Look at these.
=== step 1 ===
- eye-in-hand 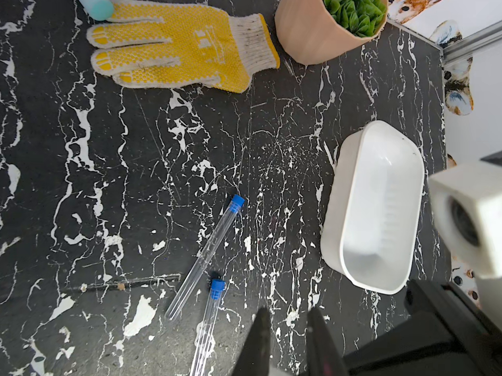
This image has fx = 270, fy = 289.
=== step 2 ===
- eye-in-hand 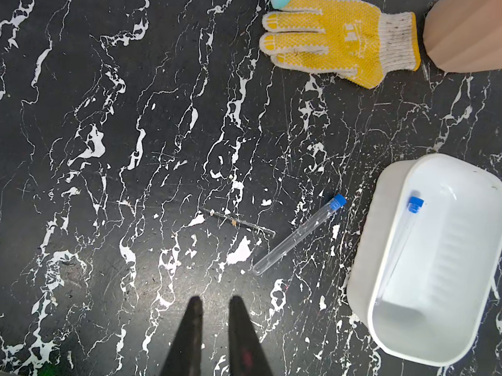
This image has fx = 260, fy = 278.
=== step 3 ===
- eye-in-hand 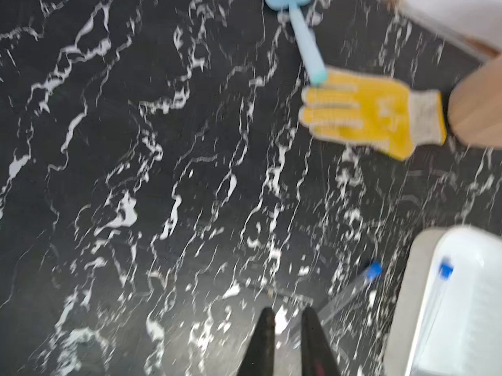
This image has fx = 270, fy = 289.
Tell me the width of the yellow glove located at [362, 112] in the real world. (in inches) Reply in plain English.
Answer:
Just about 4.2in.
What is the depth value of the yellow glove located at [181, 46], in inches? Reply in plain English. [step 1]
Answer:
It's roughly 12.9in from the lens.
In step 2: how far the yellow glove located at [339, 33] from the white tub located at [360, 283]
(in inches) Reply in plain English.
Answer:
Looks like 12.6in.
